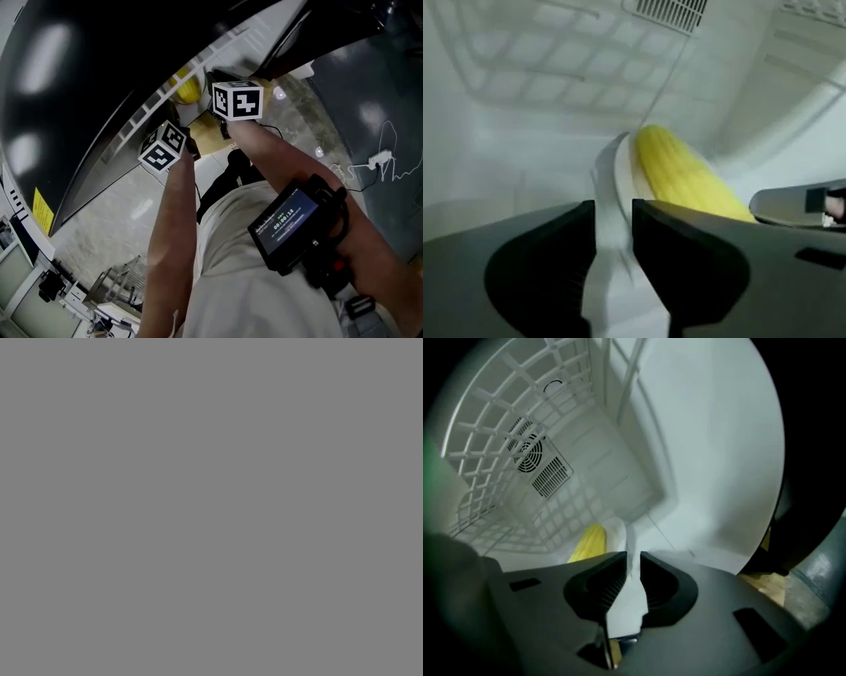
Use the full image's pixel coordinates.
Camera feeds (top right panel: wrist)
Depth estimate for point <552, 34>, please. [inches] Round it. 5
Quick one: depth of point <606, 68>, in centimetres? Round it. 17
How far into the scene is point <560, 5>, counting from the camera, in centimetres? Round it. 11
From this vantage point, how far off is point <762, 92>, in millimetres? 223
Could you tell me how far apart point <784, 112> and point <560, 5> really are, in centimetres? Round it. 29
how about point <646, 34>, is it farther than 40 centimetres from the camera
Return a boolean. False
